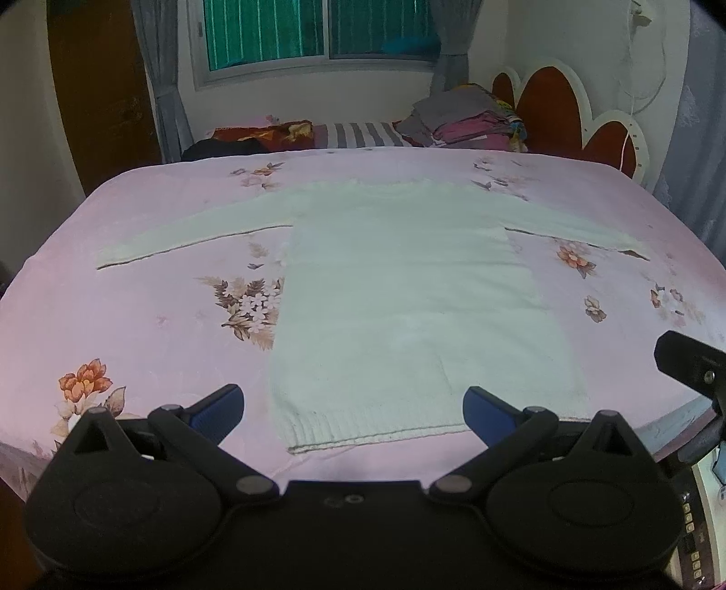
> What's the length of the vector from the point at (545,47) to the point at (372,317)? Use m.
2.056 m.
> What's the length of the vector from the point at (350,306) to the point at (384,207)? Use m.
0.271 m.
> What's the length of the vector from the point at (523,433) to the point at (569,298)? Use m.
0.459 m.
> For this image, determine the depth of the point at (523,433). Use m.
0.080 m.
